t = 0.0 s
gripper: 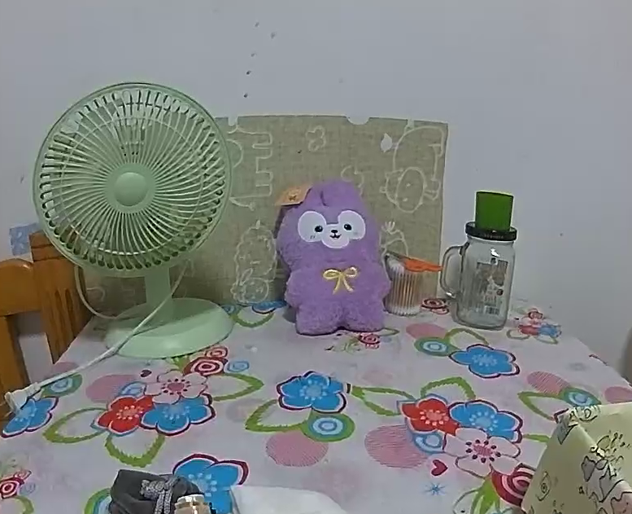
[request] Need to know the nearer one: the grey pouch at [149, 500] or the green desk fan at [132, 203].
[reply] The grey pouch
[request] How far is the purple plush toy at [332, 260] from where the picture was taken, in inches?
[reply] 25.5 inches
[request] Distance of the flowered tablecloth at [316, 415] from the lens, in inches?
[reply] 17.8 inches
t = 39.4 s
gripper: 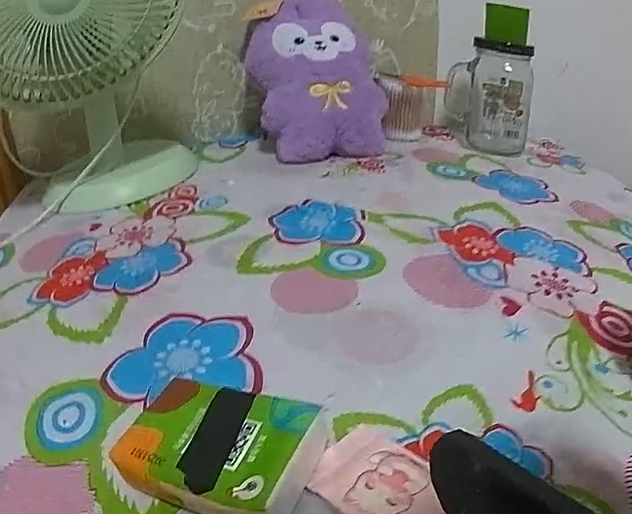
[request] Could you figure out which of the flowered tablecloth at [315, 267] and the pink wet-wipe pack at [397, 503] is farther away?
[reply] The flowered tablecloth
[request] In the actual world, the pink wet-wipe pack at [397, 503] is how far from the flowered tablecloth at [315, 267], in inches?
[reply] 7.4 inches
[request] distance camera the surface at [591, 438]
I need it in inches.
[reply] 7.8 inches
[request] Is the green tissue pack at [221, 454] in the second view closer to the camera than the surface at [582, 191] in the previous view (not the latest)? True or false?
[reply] True
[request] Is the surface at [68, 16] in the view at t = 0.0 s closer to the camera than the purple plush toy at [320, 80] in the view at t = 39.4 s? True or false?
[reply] False
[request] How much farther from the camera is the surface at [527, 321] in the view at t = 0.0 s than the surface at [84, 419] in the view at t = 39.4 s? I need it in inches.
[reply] 19.1 inches
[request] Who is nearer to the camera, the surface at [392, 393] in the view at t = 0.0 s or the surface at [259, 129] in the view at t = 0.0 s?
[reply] The surface at [392, 393] in the view at t = 0.0 s
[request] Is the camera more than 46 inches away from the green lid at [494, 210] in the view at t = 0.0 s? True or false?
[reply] False
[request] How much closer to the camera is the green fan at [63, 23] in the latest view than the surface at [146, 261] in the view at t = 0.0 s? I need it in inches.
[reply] 8.2 inches
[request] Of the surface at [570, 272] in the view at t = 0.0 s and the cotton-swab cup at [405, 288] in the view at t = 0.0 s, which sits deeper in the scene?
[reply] The surface at [570, 272] in the view at t = 0.0 s
